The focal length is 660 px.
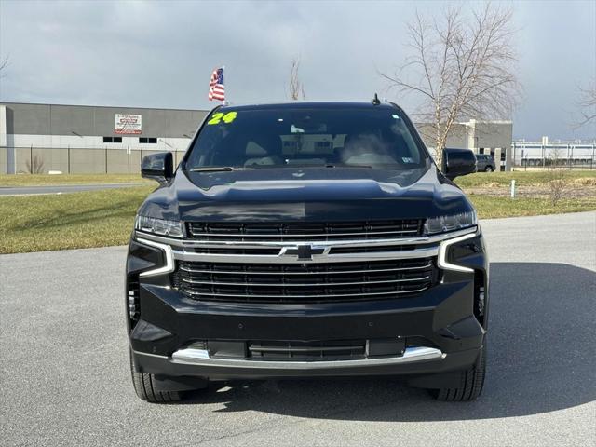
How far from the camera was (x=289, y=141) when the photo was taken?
5047 millimetres

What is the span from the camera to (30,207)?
18.2 m

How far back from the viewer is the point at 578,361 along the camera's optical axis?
4.85m

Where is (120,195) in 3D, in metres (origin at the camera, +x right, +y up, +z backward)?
(-5.94, 0.95, -22.05)

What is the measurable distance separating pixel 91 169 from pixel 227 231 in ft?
193

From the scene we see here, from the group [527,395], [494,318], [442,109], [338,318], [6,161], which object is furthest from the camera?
[6,161]

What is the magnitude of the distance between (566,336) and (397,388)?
2014 millimetres

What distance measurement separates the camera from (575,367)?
4.72 metres

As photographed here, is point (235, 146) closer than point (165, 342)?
No

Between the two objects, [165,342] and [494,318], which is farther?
[494,318]

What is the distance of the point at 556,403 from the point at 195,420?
7.17ft

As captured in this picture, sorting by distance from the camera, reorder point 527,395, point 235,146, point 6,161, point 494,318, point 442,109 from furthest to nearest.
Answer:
point 6,161, point 442,109, point 494,318, point 235,146, point 527,395

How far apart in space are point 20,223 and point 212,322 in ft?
43.0

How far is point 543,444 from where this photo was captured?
3436 mm

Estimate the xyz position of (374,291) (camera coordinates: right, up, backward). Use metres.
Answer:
(0.40, -0.35, -3.43)

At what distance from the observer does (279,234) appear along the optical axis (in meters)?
3.36

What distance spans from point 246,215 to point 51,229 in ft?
39.5

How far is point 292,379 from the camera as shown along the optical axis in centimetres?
344

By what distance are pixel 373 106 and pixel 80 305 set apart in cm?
370

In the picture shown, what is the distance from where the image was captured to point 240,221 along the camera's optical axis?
3381 mm

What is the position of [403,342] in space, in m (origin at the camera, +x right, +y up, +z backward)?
(0.54, -0.61, -3.39)

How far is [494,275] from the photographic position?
8281 millimetres

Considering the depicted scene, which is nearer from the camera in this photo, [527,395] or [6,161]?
[527,395]
